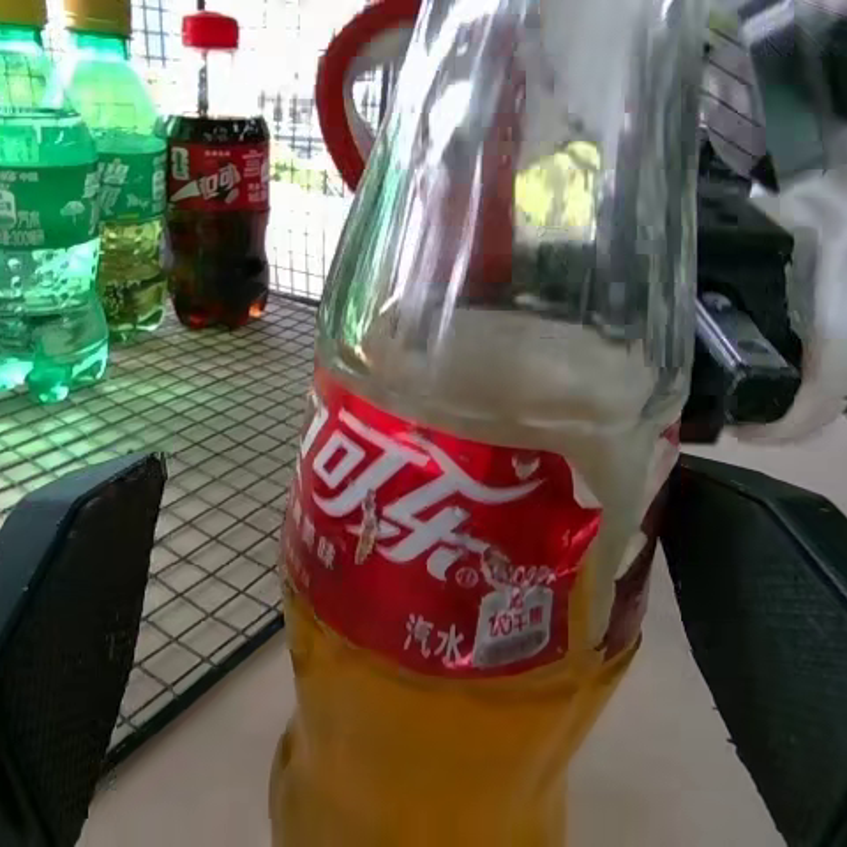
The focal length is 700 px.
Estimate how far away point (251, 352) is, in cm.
36.0
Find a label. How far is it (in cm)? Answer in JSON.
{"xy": [434, 546], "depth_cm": 8.0}
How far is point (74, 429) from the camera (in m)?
0.278
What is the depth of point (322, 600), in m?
0.091
